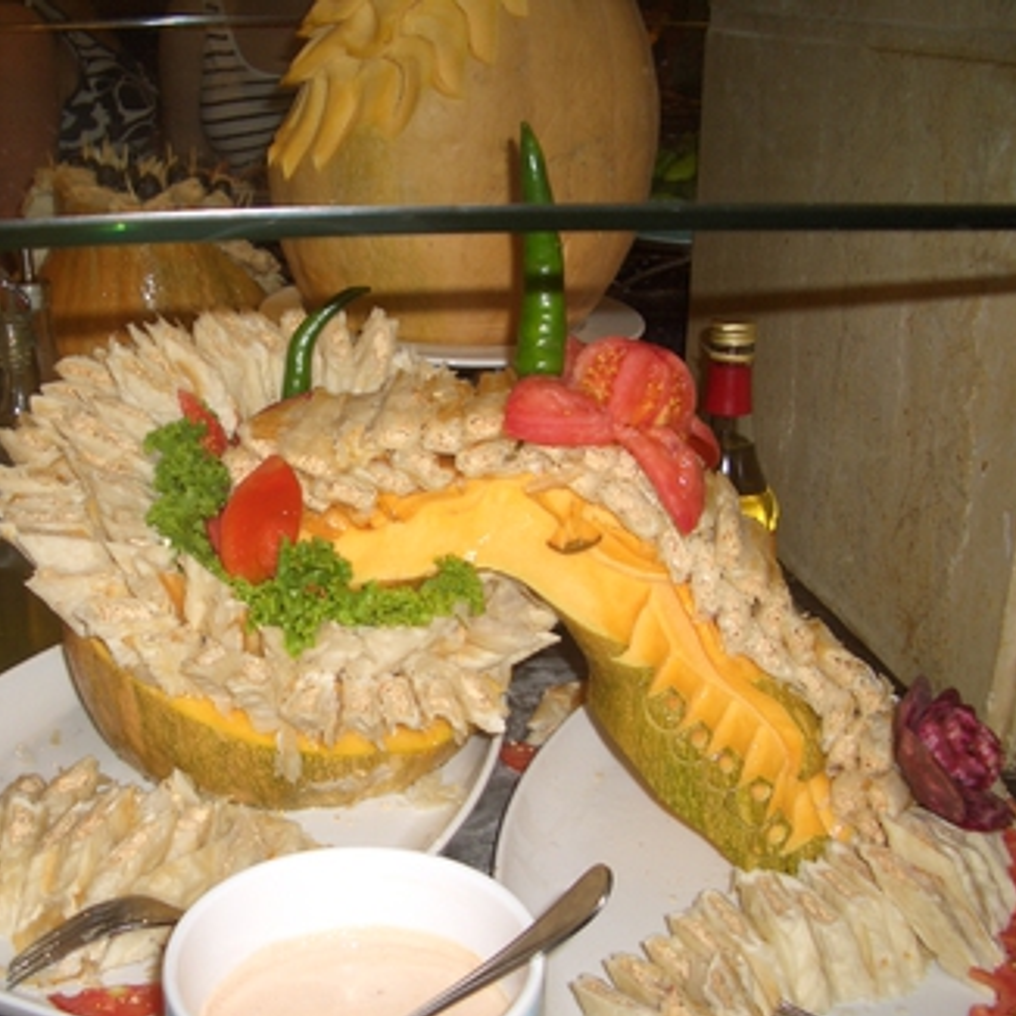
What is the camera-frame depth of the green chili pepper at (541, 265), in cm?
81.8
